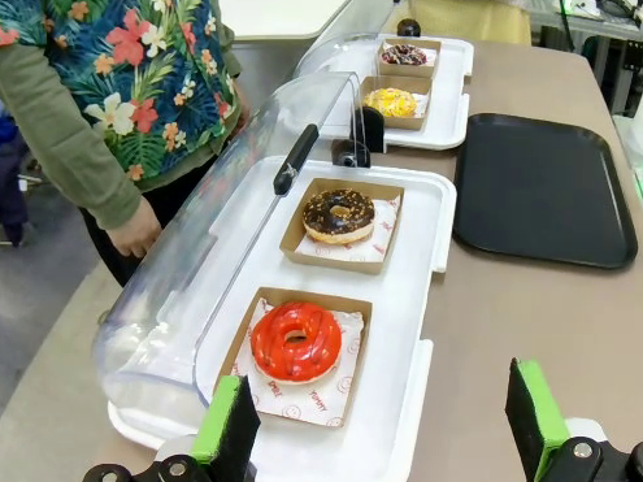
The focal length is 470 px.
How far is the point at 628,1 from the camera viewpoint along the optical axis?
61.47 inches

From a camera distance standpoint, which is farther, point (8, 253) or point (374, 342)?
point (8, 253)

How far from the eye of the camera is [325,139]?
75.6cm

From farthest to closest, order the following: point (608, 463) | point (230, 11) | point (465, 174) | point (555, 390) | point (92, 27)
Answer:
point (230, 11) > point (465, 174) > point (92, 27) > point (555, 390) > point (608, 463)

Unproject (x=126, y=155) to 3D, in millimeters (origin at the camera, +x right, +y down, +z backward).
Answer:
(-308, -134, -694)

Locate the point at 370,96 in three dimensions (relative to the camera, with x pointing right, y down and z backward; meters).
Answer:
(0.086, -0.256, -0.807)

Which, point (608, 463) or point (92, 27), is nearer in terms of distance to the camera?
point (608, 463)

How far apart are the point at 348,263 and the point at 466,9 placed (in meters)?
1.45

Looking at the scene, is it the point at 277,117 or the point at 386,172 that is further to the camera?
the point at 386,172

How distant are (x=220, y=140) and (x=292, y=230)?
33.2cm

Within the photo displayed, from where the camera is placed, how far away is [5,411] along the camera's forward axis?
1382mm

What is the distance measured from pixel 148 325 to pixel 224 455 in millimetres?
241

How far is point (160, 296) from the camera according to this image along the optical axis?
0.34 m

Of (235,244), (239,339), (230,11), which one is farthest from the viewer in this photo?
(230,11)

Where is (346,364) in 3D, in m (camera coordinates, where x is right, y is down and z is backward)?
(0.025, 0.126, -0.471)

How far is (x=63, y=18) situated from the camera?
52.8cm

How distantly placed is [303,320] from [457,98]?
21.92 inches

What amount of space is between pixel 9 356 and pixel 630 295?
1.99 metres

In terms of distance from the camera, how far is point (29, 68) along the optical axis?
0.51m

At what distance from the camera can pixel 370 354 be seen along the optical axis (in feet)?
1.58

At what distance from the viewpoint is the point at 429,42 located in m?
1.00

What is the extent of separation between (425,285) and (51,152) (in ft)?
1.72

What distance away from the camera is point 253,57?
53.33 inches
